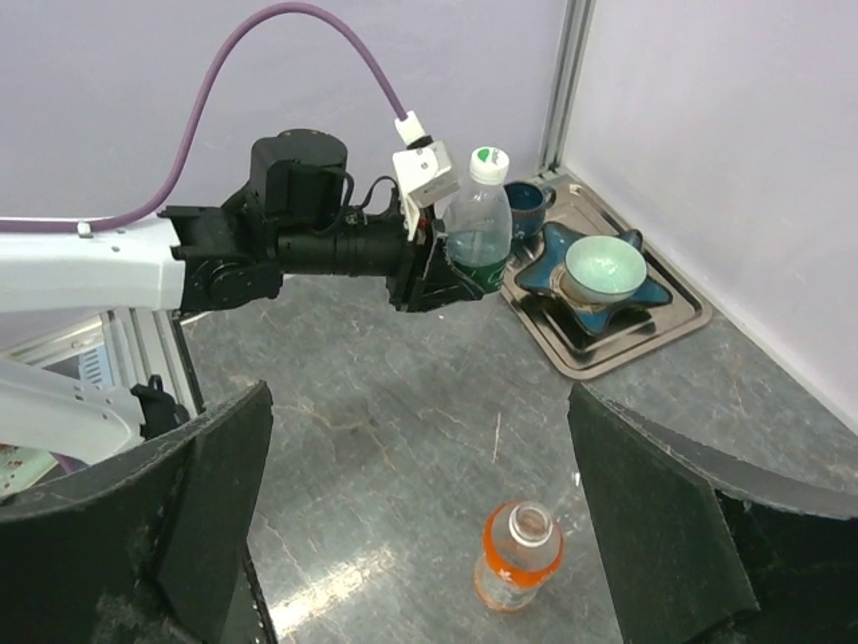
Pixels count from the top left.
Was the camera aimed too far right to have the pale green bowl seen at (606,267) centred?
No.
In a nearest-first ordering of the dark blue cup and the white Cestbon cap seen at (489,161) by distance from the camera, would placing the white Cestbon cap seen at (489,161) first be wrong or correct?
Correct.
